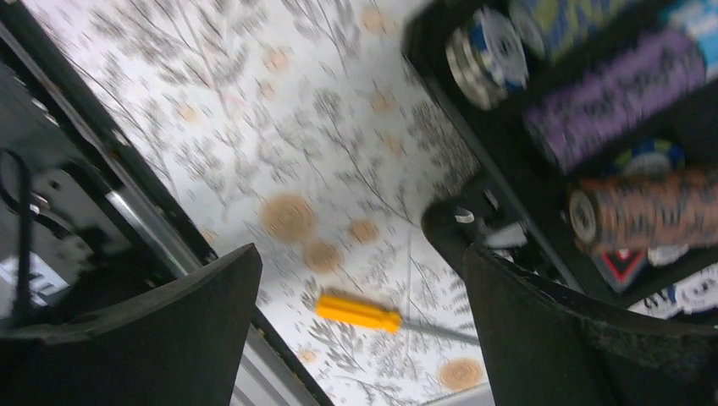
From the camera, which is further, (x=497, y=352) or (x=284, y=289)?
(x=284, y=289)

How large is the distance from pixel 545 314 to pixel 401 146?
17.4 cm

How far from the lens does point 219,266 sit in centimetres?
11.5

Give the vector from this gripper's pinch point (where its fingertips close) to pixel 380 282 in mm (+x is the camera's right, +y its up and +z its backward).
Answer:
(15, -41, -140)

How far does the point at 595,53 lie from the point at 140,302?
0.199 metres

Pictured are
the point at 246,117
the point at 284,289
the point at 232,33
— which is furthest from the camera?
the point at 284,289

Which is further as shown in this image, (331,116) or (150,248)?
(150,248)

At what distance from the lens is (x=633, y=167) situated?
19.2cm

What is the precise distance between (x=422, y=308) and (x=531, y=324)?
0.219 meters

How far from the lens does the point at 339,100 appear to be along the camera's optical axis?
9.06 inches

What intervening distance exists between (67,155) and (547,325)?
0.293 m

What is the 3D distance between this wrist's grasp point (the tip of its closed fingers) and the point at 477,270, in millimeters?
46

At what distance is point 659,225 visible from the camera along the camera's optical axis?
171 millimetres

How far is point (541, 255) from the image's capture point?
218 mm

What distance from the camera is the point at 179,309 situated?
0.282 feet

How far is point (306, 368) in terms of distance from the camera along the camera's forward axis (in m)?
0.330

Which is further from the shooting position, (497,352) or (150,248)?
(150,248)

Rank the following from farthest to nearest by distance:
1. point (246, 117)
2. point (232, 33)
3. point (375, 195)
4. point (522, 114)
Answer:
point (375, 195), point (246, 117), point (232, 33), point (522, 114)

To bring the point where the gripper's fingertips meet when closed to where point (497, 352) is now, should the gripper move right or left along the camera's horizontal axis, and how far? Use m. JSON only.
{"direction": "right", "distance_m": 0.042}

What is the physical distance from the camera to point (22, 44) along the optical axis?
21.7 cm

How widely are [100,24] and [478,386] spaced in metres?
0.401

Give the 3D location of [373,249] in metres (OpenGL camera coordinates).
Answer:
(0.008, -0.032, -0.277)

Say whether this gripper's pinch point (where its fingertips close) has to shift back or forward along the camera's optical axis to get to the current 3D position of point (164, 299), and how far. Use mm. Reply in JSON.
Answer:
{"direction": "back", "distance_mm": 60}

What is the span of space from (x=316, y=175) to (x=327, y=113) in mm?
43

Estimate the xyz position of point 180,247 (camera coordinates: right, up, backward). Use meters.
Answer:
(-0.139, -0.031, -0.278)

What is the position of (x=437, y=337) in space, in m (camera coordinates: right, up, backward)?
(0.064, -0.113, -0.315)

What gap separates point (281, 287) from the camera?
29.2cm
